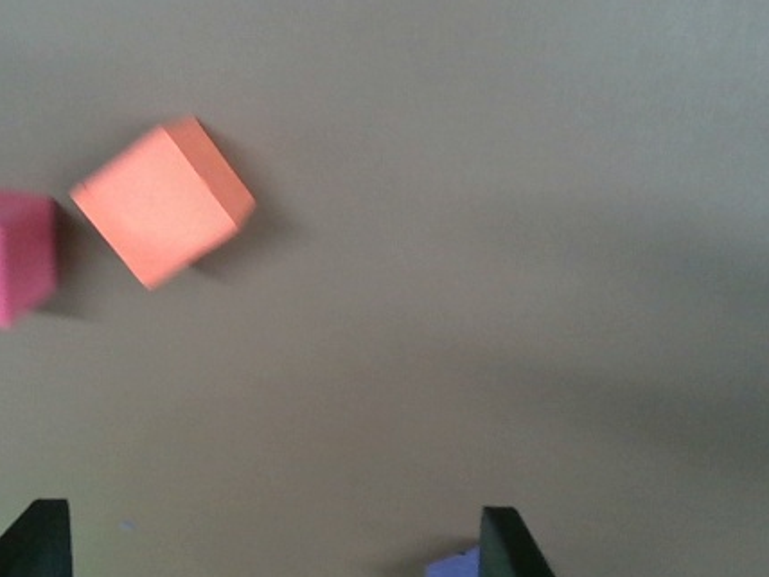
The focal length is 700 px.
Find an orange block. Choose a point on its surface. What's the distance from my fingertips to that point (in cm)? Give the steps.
Where the fingertips would meet: pixel (276, 540), depth ≈ 16.4 cm
Orange block: pixel (162, 202), depth ≈ 34.6 cm
Ahead = object depth - fingertip depth = 34.6 - 16.4 = 18.2 cm
Right of the fingertips ≈ -6.8 cm
Down from the fingertips ≈ -9.9 cm
Straight-line distance = √(ahead² + right² + down²) = √(18.2² + (-6.8)² + (-9.9)²) = 21.8 cm
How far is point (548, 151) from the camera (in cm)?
38.1
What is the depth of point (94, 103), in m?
0.39
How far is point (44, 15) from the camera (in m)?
0.38
